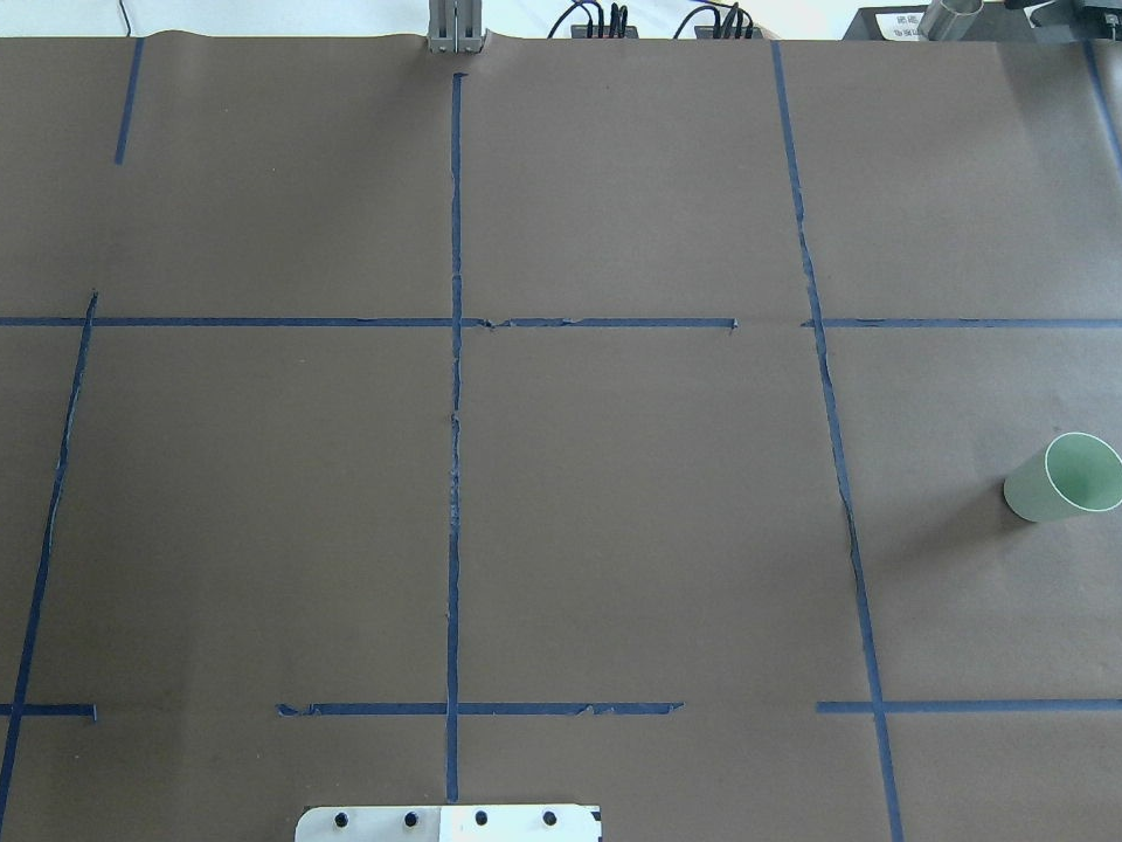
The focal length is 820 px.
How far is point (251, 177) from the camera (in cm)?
96.9
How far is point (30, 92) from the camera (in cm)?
100.4
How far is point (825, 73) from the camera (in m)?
1.024
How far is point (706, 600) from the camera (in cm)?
79.4
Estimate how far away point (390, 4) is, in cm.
120.1
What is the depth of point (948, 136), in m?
0.990
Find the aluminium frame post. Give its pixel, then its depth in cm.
(454, 26), 99.1 cm
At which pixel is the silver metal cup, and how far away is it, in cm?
(943, 20), 107.7 cm
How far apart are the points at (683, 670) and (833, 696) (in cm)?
14.1
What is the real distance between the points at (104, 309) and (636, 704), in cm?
69.2
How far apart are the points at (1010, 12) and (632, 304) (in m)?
0.718
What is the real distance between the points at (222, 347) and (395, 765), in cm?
46.4
